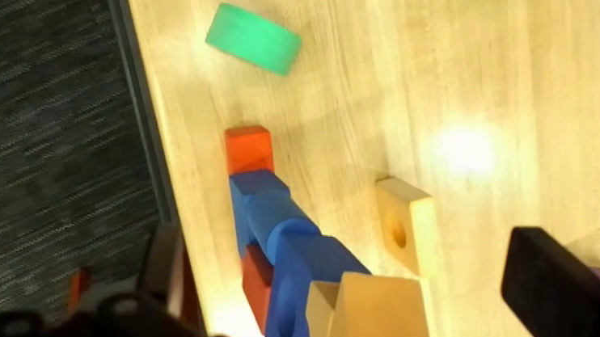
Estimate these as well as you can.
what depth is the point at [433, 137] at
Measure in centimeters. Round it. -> roughly 61 cm
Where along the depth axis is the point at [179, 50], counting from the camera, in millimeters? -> roughly 521 mm
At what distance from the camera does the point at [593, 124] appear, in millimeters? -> roughly 656 mm
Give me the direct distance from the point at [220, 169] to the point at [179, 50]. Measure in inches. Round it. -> roughly 5 in
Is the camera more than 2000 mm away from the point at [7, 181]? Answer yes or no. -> no
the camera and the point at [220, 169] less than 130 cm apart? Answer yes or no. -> yes
